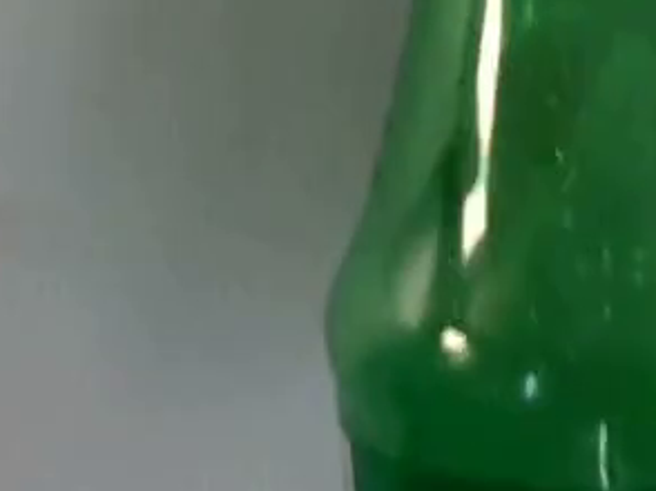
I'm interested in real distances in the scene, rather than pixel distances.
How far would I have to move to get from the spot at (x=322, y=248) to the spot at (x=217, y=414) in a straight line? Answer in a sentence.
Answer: It comes to 2.6 centimetres.
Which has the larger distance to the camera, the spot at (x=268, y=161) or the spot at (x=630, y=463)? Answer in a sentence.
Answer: The farther one is the spot at (x=268, y=161).
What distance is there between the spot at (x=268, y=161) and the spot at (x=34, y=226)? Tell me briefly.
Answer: About 3.1 centimetres, straight-line.
